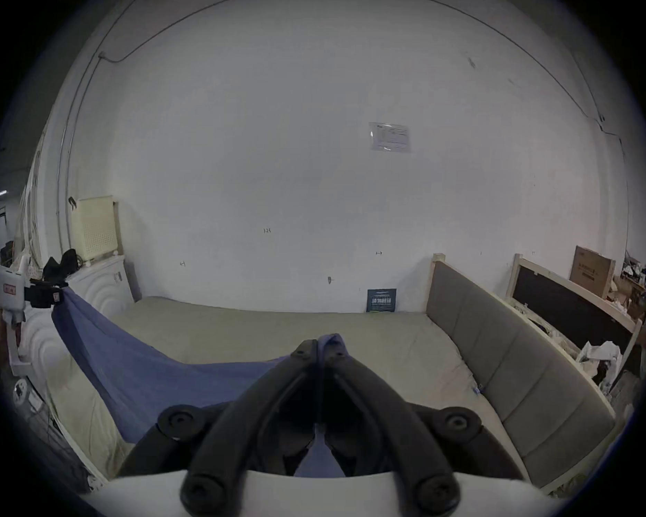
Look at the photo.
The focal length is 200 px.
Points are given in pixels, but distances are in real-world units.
distance from the point at (x=270, y=211) to the point at (x=195, y=313) is roughly 0.77 metres
The straight-line distance between the point at (x=396, y=202) and the point at (x=356, y=224) is 0.25 metres.
Measured from the camera, the point at (x=190, y=260) is 1.09 metres away.
In camera coordinates, the point at (x=162, y=332) has a depth of 0.76 metres.
The camera sees the point at (x=396, y=202) at a depth of 0.96 metres.
The estimated depth of the point at (x=356, y=224) from the camera is 1.00 metres.
Relative to the camera, the point at (x=225, y=352) sits at a depth of 0.72 metres.
The actual distance between the point at (x=190, y=260) and the point at (x=162, y=332) is close to 0.50 metres.
